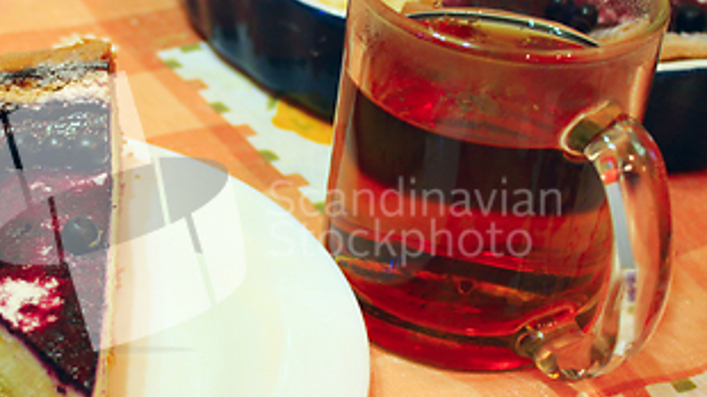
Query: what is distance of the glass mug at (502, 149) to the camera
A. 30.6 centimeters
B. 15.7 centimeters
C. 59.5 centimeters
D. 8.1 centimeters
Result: A
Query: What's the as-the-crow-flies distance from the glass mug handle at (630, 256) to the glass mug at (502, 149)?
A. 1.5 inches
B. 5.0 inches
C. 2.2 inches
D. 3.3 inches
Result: A
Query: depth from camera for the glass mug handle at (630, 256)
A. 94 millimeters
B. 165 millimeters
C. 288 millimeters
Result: C
